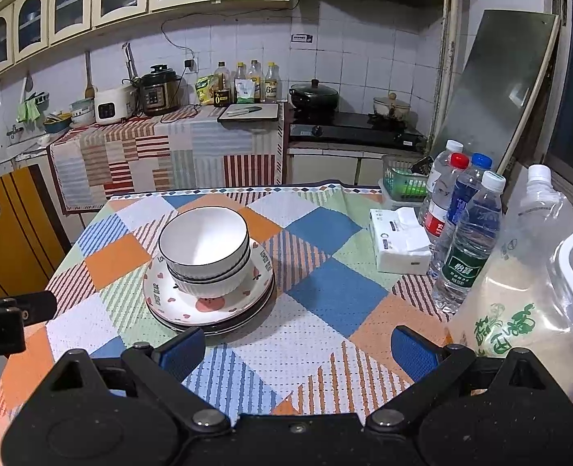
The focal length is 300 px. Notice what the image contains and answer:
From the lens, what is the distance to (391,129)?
4.702 ft

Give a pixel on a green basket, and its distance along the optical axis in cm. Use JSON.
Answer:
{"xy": [405, 182], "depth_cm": 58.5}

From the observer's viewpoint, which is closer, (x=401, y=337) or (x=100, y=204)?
(x=401, y=337)

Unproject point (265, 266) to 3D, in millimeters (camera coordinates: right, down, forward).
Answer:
(-31, 49, 444)

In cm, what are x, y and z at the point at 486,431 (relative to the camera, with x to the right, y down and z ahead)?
(4.0, 3.8, 4.1)

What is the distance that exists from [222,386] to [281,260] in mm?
246

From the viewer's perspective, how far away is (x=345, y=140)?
140.6 cm

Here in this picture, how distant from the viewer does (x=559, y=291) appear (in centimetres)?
20.1

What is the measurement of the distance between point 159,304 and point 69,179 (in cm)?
148.6

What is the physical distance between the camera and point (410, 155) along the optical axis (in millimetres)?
1406

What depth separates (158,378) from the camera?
0.070m

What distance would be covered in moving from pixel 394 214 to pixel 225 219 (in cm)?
32.0

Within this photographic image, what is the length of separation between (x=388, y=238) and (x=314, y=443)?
1.548 ft

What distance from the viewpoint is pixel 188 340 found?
4.45 inches

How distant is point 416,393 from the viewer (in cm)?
6.2

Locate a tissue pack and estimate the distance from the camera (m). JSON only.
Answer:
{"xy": [401, 245], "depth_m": 0.475}

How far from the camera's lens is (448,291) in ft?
1.319

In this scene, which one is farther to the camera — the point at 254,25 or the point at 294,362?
the point at 254,25

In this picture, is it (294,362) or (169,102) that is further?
(169,102)

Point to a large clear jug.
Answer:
[554, 300]
